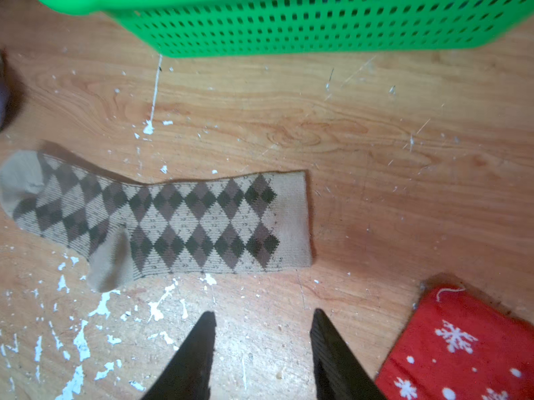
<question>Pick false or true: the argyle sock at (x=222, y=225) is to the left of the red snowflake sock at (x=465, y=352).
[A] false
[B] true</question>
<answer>[B]</answer>
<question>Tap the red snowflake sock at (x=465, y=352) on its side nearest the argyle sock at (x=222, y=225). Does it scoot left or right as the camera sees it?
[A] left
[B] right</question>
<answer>[B]</answer>
